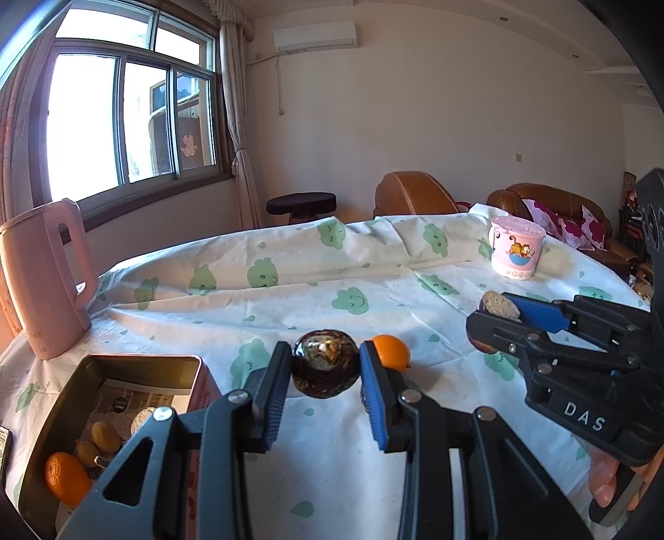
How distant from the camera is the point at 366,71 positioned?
1.75 m

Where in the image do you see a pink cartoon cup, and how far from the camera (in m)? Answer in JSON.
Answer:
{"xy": [517, 247], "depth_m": 0.306}

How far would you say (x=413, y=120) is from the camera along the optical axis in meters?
1.93

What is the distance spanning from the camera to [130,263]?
0.34 meters

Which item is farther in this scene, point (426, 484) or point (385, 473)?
point (385, 473)

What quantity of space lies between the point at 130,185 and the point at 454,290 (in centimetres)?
154.4

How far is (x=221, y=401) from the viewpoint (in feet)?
0.24

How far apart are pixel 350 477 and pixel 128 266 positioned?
16.98 inches

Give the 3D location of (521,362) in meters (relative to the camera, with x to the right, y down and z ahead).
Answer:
(0.098, 0.039, 0.093)

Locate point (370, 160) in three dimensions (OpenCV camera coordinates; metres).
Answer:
(0.439, -1.171, 2.185)

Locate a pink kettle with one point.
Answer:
(42,278)

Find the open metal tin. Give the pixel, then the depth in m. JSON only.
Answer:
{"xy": [137, 362], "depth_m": 0.169}

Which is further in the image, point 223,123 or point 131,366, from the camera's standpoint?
point 223,123

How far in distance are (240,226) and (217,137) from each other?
87.4 centimetres

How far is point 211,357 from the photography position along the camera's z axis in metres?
0.23

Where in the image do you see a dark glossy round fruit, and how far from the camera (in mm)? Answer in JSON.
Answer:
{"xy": [325, 366], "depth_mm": 113}

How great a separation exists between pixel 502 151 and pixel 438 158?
78.2 cm

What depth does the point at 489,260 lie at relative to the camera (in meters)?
0.39

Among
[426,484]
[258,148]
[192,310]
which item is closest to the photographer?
[426,484]

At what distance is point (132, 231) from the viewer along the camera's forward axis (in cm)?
103.9

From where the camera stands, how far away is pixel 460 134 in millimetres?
1907
